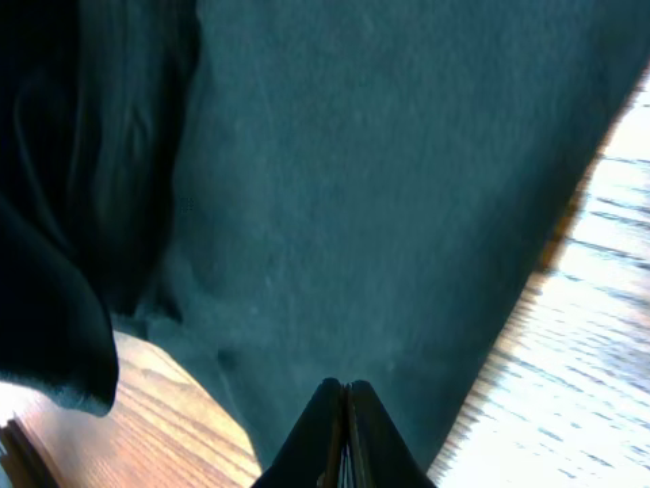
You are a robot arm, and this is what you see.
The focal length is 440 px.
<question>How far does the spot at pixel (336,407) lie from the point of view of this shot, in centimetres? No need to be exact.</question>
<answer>8 centimetres from the camera.</answer>
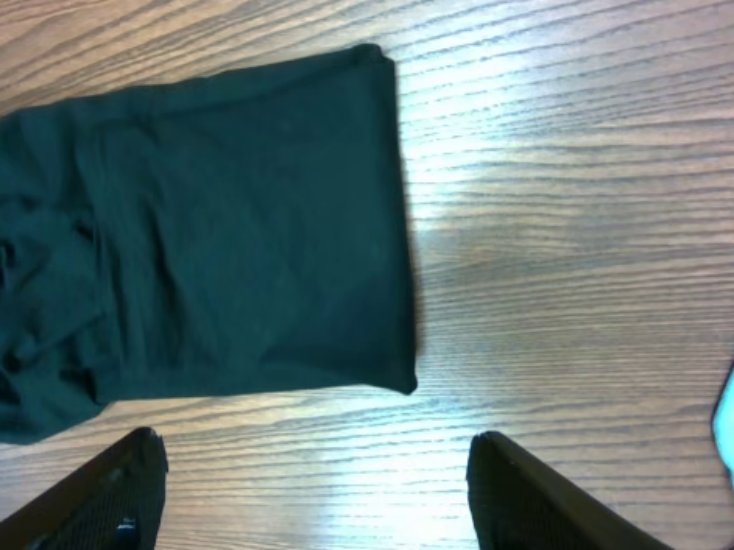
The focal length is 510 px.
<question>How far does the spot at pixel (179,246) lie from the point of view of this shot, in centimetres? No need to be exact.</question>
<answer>34 centimetres from the camera.</answer>
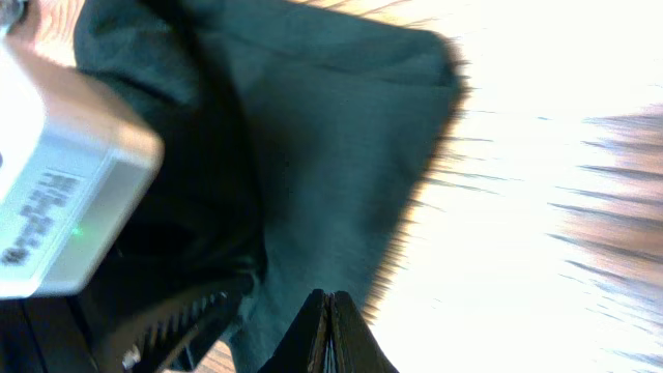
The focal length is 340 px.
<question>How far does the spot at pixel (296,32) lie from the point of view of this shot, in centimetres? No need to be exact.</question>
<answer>16 centimetres from the camera.</answer>
